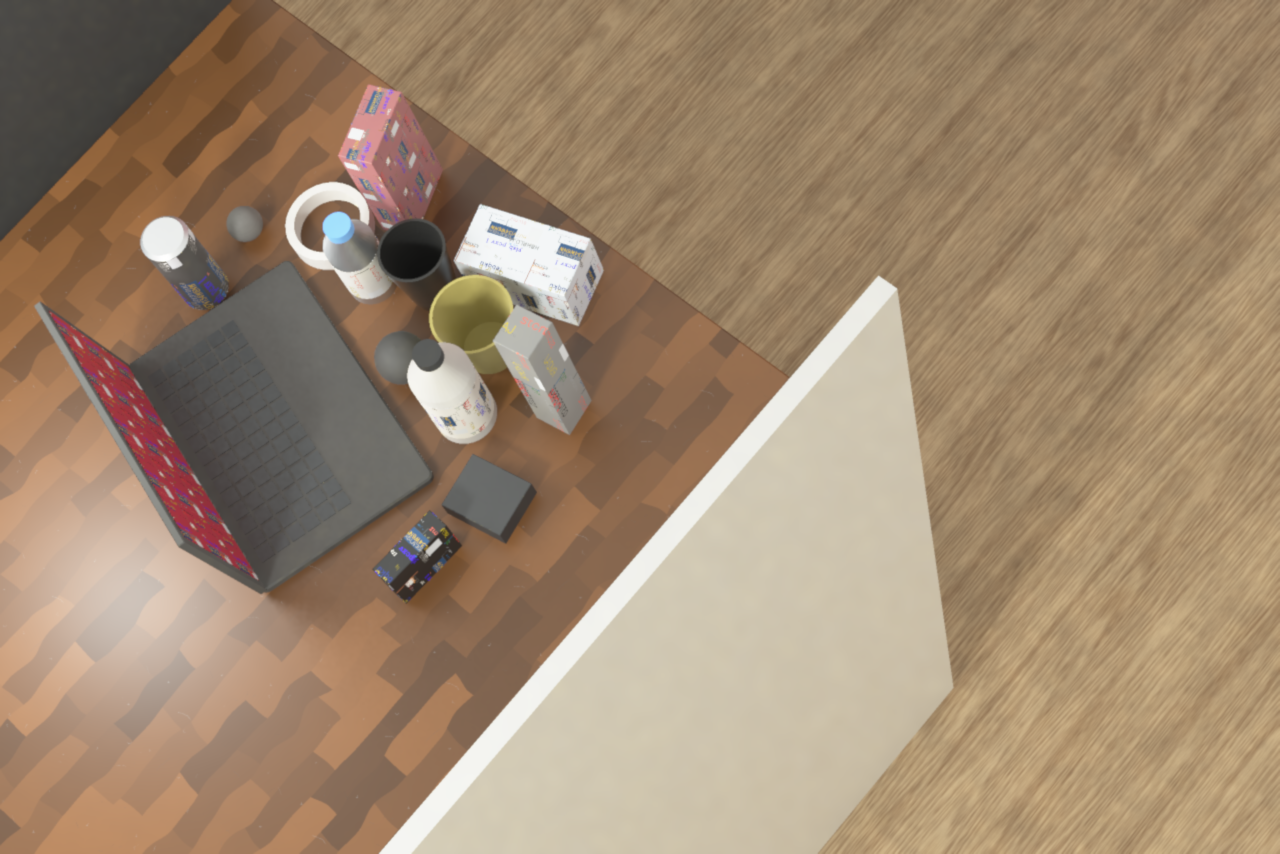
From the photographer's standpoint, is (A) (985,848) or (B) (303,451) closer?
(B) (303,451)

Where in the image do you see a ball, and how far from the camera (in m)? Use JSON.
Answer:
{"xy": [395, 356], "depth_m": 2.311}

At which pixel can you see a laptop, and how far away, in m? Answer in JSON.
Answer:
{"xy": [252, 430], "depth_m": 2.355}

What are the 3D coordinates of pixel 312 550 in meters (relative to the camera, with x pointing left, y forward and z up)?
(0.341, 2.294, -0.128)

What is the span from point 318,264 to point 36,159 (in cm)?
39.5

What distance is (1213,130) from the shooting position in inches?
130.42

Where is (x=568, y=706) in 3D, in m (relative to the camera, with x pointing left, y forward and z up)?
(0.059, 1.828, -0.232)

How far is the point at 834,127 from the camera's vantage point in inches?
134.69

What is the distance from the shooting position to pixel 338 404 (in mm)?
2350

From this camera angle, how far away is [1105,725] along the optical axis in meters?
3.02

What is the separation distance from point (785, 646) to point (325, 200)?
71.8cm

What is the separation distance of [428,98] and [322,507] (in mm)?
1397

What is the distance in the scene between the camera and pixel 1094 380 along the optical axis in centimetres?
320.1

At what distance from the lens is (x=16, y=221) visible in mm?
2592

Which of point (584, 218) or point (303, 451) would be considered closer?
point (303, 451)

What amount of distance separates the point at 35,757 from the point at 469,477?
0.53 metres

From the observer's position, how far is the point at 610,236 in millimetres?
3418

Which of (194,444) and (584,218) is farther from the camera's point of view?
(584,218)

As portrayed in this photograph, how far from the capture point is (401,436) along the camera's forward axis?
2.32 metres
